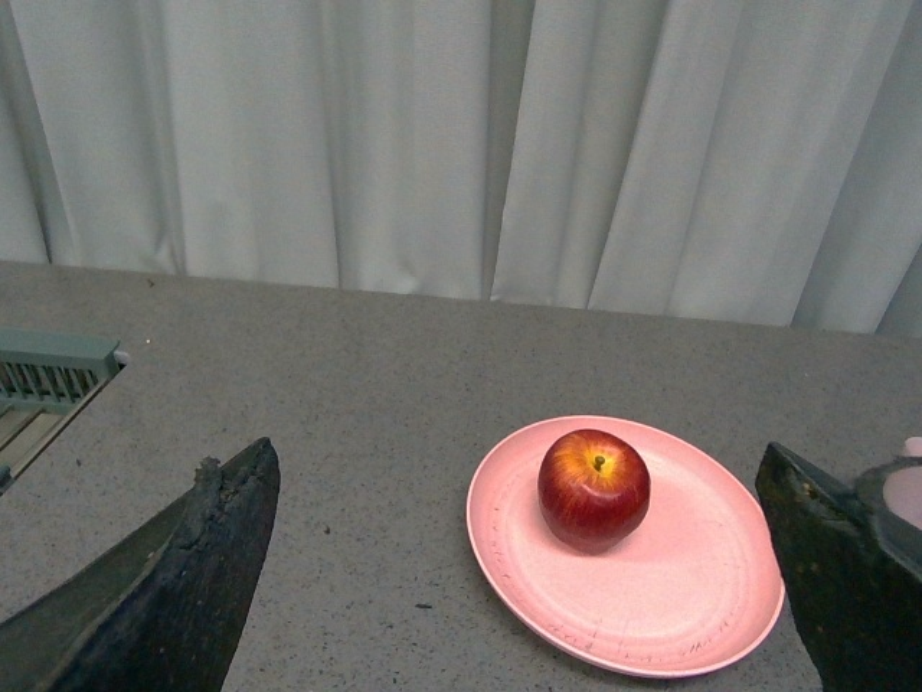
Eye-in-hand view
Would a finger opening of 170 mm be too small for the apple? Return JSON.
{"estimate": false}
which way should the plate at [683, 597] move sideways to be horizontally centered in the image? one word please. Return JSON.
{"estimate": "left"}
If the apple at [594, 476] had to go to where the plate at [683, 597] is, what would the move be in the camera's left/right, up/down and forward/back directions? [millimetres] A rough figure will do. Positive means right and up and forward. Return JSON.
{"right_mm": 62, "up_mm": -84, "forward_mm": 0}
